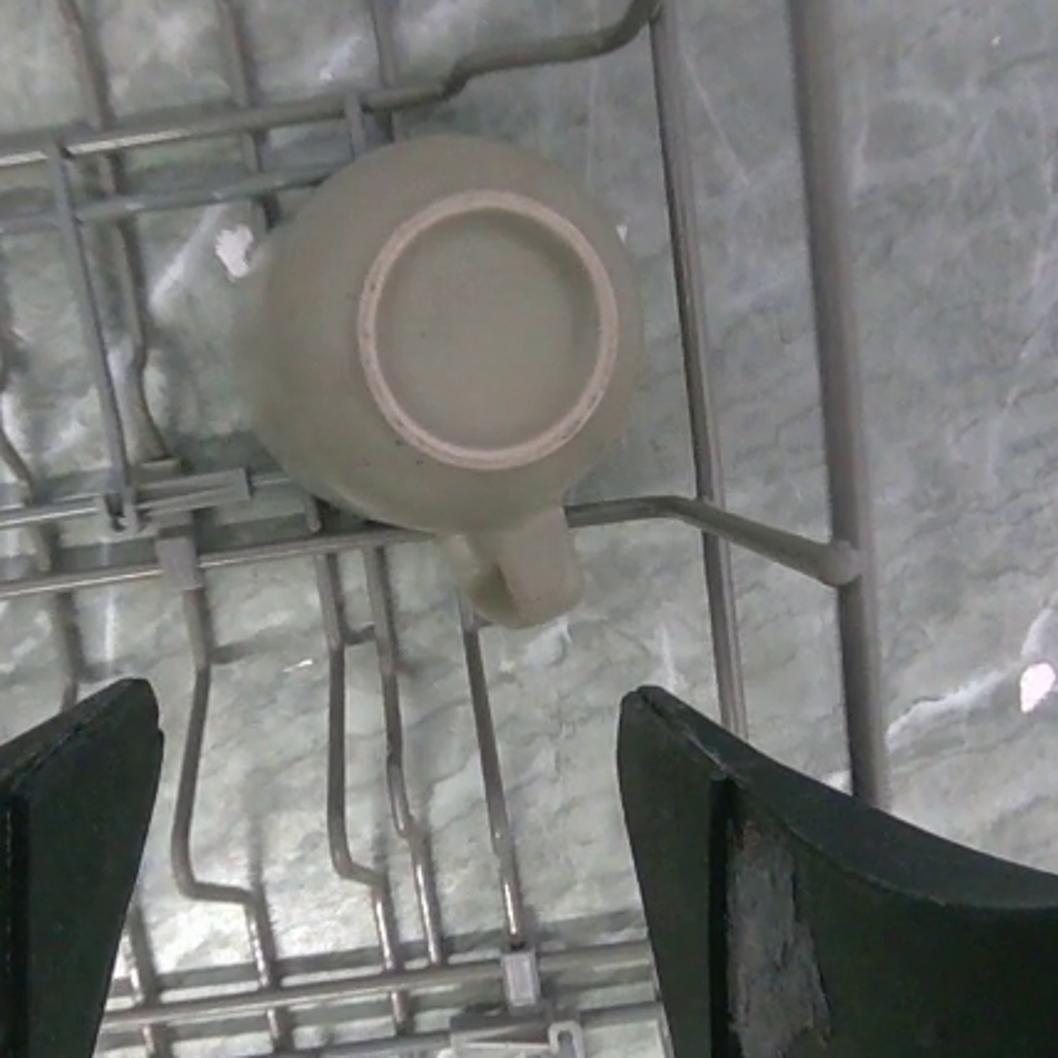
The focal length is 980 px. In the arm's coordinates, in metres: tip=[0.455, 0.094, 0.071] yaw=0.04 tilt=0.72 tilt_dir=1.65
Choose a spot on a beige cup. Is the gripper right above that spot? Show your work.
Beige cup: at (442, 323)
Going straight down, the gripper lands at: (420, 618)
Offset right in the image ~ 0.005 m
Offset up in the image ~ 0.056 m
Image right, in the arm's axes = (cos(yaw), sin(yaw)) = (cos(0.04), sin(0.04)) = (0.999, 0.040)
Image up, in the arm's axes = (-sin(yaw), cos(yaw)) = (-0.040, 0.999)
Move = offset right * image right + offset up * image up = 0.005 * (0.999, 0.040) + 0.056 * (-0.040, 0.999) = (0.003, 0.056) m
New position = tip + move = (0.455, 0.094) + (0.003, 0.056) = (0.458, 0.150) m
Length of the move = sqrt(0.003**2 + 0.056**2) = 0.056 m
Lined up (within 0.02 m)? 0.056 >= 0.02, so no
